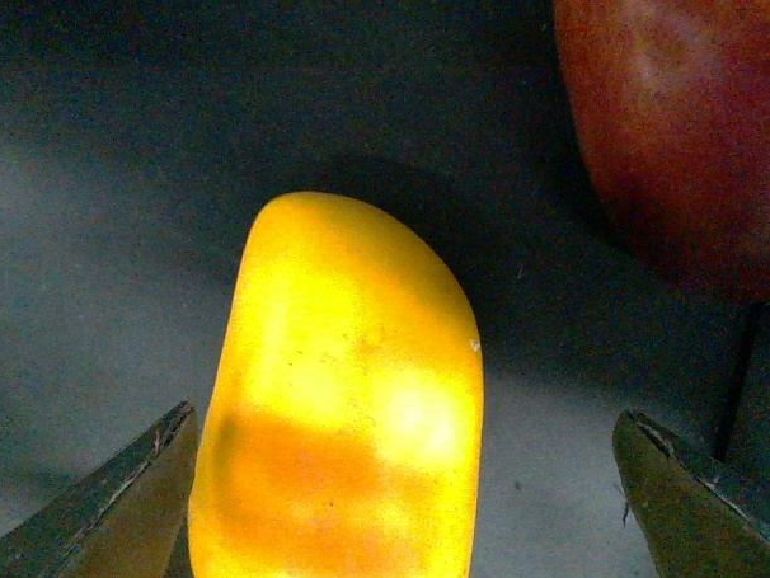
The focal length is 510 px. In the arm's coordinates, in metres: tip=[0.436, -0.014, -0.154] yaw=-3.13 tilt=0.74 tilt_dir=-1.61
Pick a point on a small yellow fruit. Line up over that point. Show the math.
Small yellow fruit: at (333, 496)
Where the gripper would land: (403, 424)
Offset right in the picture ≈ -0.013 m
Offset up in the picture ≈ -0.013 m
Picture right, in the arm's axes = (cos(yaw), sin(yaw)) = (cos(-3.13), sin(-3.13)) = (-1.000, -0.012)
Picture up, in the arm's axes = (-sin(yaw), cos(yaw)) = (0.012, -1.000)
Move = offset right × picture right + offset up × picture up = -0.013 × (-1.000, -0.012) + (-0.013) × (0.012, -1.000) = (0.013, 0.013) m
Goal = tip + move = (0.436, -0.014) + (0.013, 0.013) = (0.449, -0.001) m
Distance to move = √(0.013² + 0.013²) = 0.018 m
Lined up already (within 0.02 m)? 0.018 < 0.02, so yes
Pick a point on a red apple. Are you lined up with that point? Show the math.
Red apple: at (666, 76)
Where the gripper would land: (403, 424)
Offset right in the picture ≈ 0.049 m
Offset up in the picture ≈ 0.067 m
Picture right, in the arm's axes = (cos(yaw), sin(yaw)) = (cos(-3.13), sin(-3.13)) = (-1.000, -0.012)
Picture up, in the arm's axes = (-sin(yaw), cos(yaw)) = (0.012, -1.000)
Move = offset right × picture right + offset up × picture up = 0.049 × (-1.000, -0.012) + 0.067 × (0.012, -1.000) = (-0.048, -0.068) m
Goal = tip + move = (0.436, -0.014) + (-0.048, -0.068) = (0.388, -0.082) m
Distance to move = √((-0.048)² + (-0.068)²) = 0.083 m
Lined up (within 0.02 m)? 0.083 ≥ 0.02, so no
